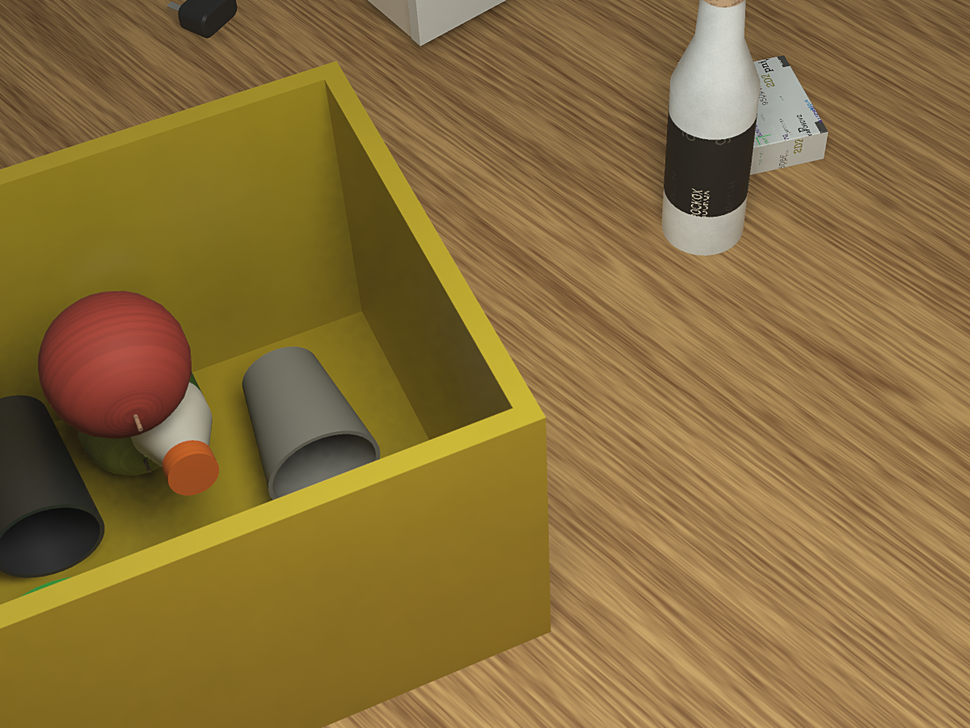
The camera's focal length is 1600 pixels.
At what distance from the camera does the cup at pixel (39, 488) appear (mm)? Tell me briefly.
About 975 mm.
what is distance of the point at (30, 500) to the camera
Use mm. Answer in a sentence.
I'd estimate 968 mm.
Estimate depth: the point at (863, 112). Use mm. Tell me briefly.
Approximately 1248 mm.
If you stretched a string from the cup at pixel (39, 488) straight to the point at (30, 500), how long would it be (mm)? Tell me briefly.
Roughly 10 mm in a straight line.
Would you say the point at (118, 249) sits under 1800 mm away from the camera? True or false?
true
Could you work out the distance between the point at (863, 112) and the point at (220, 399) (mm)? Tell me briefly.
About 545 mm, straight-line.
